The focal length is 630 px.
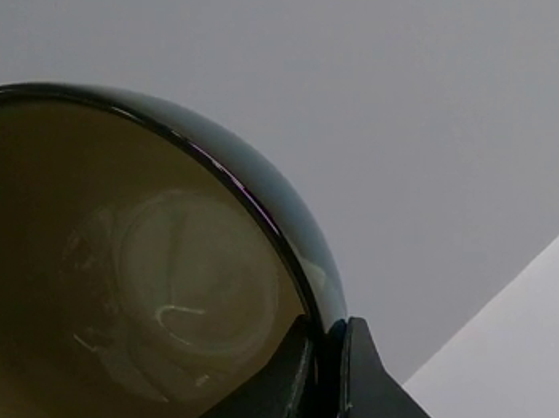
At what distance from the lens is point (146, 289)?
188 millimetres

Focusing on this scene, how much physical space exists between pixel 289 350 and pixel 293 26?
0.45 meters

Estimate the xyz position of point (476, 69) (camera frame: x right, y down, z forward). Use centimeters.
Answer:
(20.6, -14.6, 64.3)

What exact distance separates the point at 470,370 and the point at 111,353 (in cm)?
72.0

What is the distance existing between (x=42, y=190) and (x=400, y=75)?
47.9 cm

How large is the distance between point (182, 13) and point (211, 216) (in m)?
0.34

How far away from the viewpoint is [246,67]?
0.53 metres

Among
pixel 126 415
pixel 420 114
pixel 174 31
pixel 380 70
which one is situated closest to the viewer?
pixel 126 415

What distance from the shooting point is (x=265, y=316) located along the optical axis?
0.17 meters

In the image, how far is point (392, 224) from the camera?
2.282ft

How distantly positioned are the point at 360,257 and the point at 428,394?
0.870 feet

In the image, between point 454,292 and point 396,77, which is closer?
point 396,77

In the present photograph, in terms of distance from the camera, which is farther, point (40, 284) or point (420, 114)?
point (420, 114)

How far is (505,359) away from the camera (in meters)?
0.80

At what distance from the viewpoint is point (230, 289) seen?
17.8 centimetres

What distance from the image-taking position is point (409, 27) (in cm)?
58.1

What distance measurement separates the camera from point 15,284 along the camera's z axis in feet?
0.61

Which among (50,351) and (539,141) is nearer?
(50,351)

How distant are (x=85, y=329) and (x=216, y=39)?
0.35m

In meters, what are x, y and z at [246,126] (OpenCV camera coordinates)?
(-0.027, -0.070, 0.554)

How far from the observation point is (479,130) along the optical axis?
68.8 centimetres

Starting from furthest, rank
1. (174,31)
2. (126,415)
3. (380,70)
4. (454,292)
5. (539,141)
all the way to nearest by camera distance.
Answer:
(454,292), (539,141), (380,70), (174,31), (126,415)

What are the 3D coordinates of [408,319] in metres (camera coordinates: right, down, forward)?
(0.167, 0.144, 0.794)
